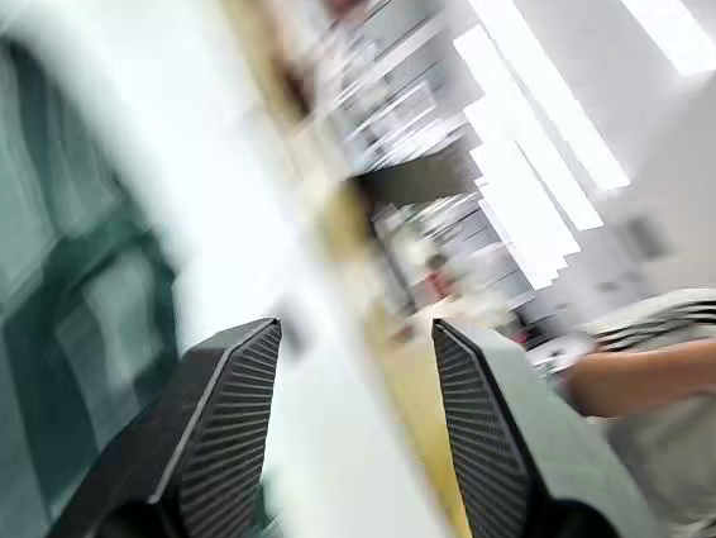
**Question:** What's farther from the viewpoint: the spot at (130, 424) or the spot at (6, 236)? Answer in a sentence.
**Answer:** The spot at (6, 236) lies farther out.

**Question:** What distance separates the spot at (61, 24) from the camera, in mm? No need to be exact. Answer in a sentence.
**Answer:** It's roughly 226 millimeters from the lens.

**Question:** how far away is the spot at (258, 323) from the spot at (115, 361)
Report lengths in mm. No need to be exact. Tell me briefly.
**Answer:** approx 96 millimeters

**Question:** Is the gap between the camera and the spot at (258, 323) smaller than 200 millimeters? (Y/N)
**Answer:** Y

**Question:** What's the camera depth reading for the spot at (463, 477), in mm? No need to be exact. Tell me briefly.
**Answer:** Close to 77 millimeters.

